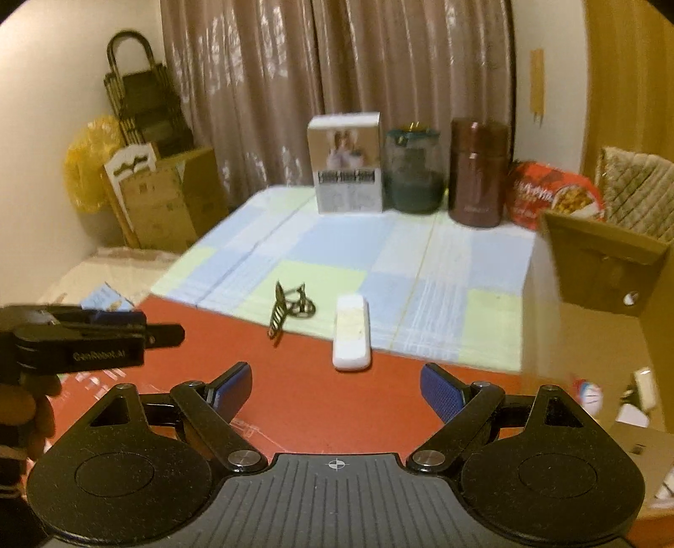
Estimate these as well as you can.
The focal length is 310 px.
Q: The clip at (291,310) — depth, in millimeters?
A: It's roughly 410 millimeters from the lens.
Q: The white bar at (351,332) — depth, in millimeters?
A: It's roughly 350 millimeters from the lens.
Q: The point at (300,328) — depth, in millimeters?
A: It's roughly 385 millimeters from the lens.
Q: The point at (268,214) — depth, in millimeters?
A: It's roughly 656 millimeters from the lens.
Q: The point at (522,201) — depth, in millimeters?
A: It's roughly 498 millimeters from the lens.
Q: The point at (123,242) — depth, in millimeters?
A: It's roughly 1330 millimeters from the lens.
